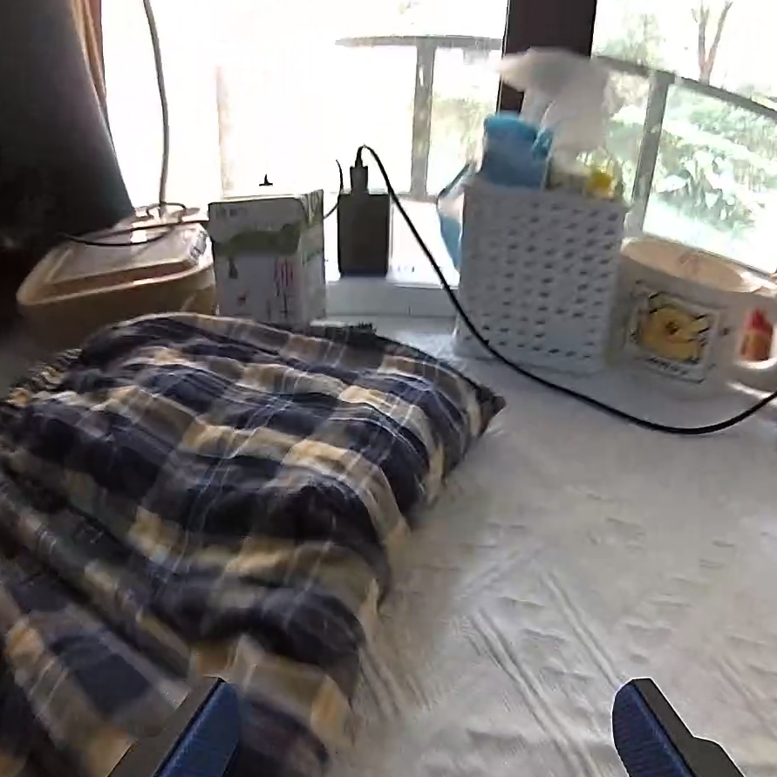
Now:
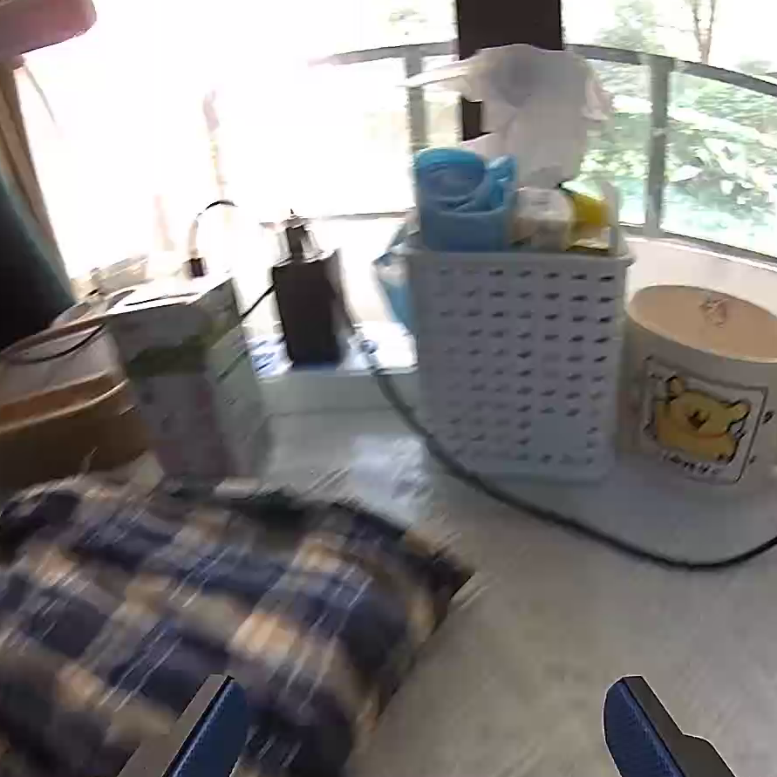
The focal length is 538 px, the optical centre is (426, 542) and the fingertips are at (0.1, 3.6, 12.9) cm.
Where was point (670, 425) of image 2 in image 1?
[650, 332]
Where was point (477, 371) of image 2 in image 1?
[510, 276]
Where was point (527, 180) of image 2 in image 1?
[557, 147]
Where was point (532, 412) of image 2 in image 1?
[548, 312]
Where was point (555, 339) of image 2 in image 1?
[571, 257]
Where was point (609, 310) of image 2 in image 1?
[611, 240]
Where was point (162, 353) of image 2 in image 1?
[257, 236]
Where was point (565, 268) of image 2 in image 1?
[584, 207]
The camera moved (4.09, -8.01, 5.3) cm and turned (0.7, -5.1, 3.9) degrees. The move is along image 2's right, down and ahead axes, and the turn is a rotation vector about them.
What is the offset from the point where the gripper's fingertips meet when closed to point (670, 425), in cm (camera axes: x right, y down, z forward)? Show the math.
Match in image 1: (650, 332)
Lens distortion: too large to triangulate
Depth by eye ≈ 21.8 cm
Right of the camera ≈ 10.9 cm
Down from the camera ≈ -5.2 cm
Offset = (right, down, depth) − fingertips = (10.9, -5.2, 21.8) − (0.1, 3.6, 12.9) = (10.8, -8.8, 8.9) cm
Would the fingertips close on that exact spot? no
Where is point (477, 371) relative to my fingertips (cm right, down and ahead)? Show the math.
Match in image 1: (510, 276)
Lens distortion: too large to triangulate
Depth by eye ≈ 22.5 cm
Right of the camera ≈ 2.2 cm
Down from the camera ≈ -7.4 cm
Offset = (right, down, depth) − fingertips = (2.2, -7.4, 22.5) − (0.1, 3.6, 12.9) = (2.1, -11.0, 9.6) cm
Would the fingertips close on that exact spot? no
